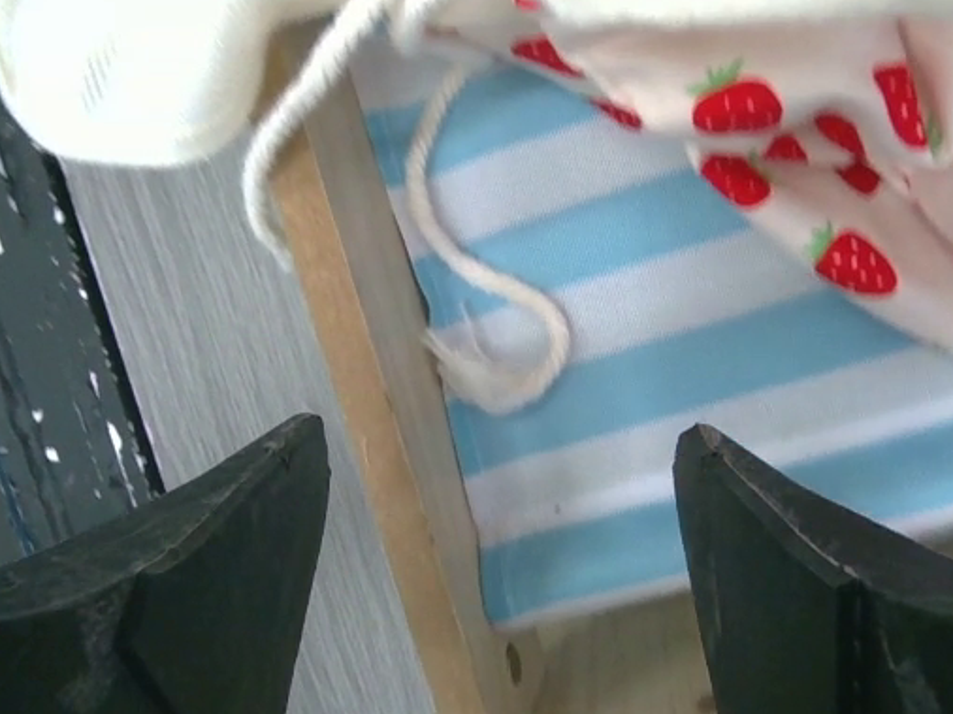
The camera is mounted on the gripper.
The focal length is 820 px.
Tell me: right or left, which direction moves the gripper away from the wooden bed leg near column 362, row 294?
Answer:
Right.
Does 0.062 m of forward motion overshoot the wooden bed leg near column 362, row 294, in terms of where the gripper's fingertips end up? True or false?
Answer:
True.
